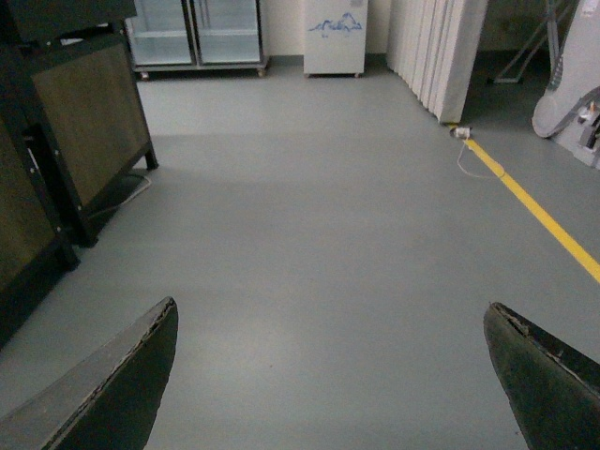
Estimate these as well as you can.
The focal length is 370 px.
The spot at column 554, row 381 and the spot at column 29, row 148: which of them is farther from the lens? spot at column 29, row 148
So how far away from us is the spot at column 67, row 262 in this picture (centimeters)? No need to be exact. 116
How much more remote from the camera is the spot at column 46, row 232 than the spot at column 531, row 344 (centimeters)? No need to be exact. 102
Next, the distance between the spot at column 29, row 148 and the spot at column 46, row 232. (in centimeters) No need to be exact. 29
Distance of the spot at column 123, row 64 from camera < 300 cm? True or false? true
the depth at the spot at column 152, row 356 (centimeters)? No need to be exact. 8
Roughly how far is the spot at column 531, row 344 from the spot at column 123, row 64 in the actual scene (centimeters)? No need to be exact. 180
